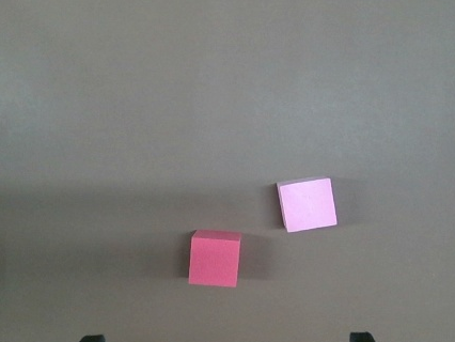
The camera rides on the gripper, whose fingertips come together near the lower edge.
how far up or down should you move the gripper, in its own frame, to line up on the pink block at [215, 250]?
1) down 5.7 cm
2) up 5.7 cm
1

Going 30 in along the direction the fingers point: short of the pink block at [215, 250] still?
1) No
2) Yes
1

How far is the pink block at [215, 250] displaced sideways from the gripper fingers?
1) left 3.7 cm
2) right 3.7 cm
1

